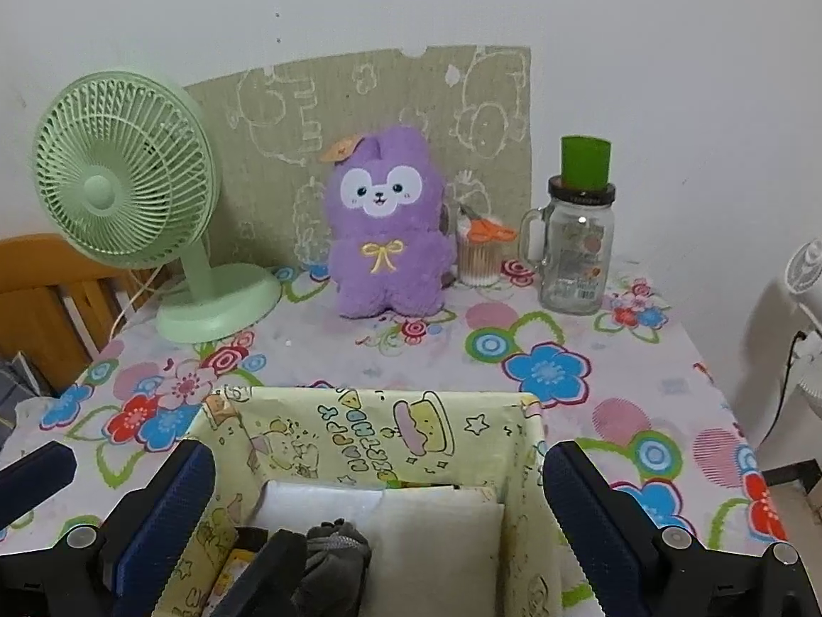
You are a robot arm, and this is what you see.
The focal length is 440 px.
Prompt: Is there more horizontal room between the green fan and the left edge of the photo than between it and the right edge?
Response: no

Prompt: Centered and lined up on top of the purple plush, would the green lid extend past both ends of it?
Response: no

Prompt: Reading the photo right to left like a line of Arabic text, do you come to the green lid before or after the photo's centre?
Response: before

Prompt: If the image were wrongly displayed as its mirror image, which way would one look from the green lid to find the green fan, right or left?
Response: right

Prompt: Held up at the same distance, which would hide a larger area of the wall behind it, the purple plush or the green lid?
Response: the purple plush

